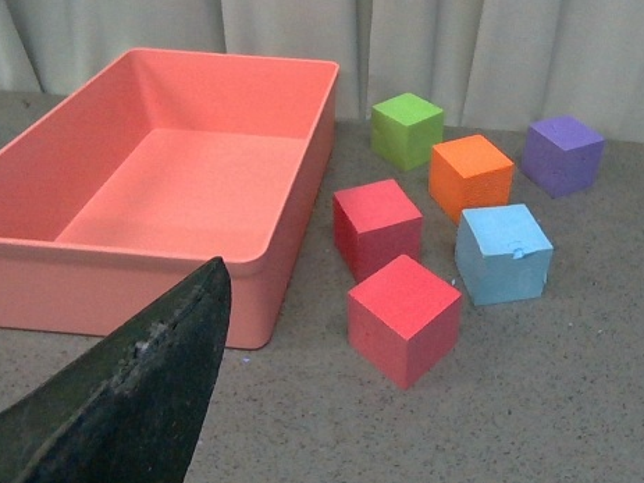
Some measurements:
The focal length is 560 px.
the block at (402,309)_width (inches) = 3.1
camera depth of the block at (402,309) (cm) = 38.1
